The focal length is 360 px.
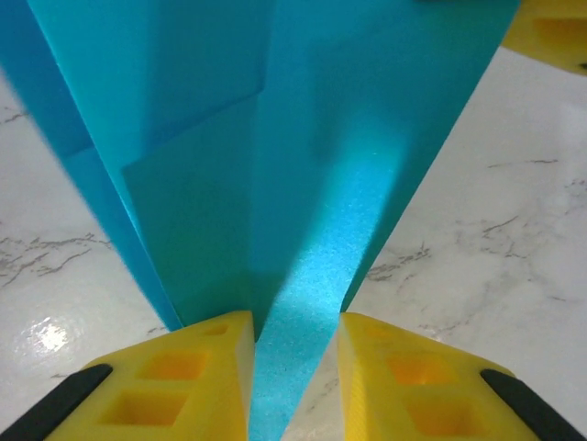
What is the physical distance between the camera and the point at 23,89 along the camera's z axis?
0.096 metres

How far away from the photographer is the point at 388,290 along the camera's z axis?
0.361 feet

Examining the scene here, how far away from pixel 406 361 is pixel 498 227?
68 millimetres

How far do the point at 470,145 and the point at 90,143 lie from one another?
114 mm

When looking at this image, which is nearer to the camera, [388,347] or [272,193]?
[388,347]

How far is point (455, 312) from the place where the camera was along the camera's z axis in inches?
4.44

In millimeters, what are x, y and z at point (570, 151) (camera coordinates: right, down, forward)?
(93, -23, 119)

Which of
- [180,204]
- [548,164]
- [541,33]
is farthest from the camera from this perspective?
[548,164]

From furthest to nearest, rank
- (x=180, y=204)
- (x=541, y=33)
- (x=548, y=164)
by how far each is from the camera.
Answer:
(x=548, y=164) → (x=180, y=204) → (x=541, y=33)

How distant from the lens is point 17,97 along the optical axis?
9.7 cm

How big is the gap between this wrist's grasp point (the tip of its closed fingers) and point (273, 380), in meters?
0.019

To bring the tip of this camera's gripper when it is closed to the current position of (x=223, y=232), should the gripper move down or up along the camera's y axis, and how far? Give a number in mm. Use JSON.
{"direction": "up", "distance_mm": 26}

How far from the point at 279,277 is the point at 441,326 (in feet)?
0.180

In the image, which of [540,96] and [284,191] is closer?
[284,191]

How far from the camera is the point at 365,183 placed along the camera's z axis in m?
0.098

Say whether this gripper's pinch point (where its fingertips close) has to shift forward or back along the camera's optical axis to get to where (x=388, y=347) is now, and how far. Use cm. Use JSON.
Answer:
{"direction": "back", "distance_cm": 2.5}

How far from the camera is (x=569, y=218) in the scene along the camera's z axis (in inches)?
4.67

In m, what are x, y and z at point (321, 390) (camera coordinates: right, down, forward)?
(0.009, 0.051, 0.107)

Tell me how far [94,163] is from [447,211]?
105 mm

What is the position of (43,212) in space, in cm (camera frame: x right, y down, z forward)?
(-6.9, -0.2, 9.8)

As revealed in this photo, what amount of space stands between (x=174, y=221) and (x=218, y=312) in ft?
0.092

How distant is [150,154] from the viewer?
0.317 feet

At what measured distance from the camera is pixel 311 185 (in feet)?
0.319

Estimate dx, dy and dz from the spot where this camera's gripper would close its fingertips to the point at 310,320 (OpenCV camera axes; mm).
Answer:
(4, -1, 5)

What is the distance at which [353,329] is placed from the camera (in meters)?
0.079

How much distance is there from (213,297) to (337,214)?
0.041 m

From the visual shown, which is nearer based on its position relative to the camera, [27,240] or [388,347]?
[388,347]
